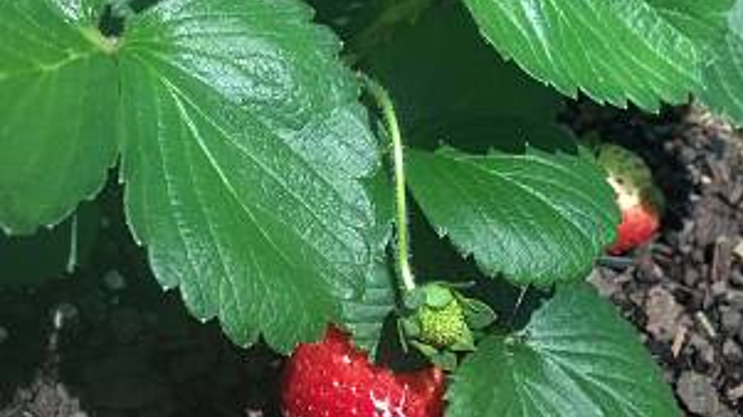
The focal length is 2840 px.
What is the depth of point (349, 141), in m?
0.43
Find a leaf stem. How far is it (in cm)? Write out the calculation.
Location: (396, 183)
Endpoints: (373, 77), (410, 297)
Span in pixels = √((410 − 373)² + (297 − 77)²) = 223 px
Actual span ≈ 3.5 cm
Depth = focal length × actual span ÷ span in pixels = 2840 × 3.5 ÷ 223 = 44.6 cm
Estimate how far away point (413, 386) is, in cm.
47.7
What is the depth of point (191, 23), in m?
0.43
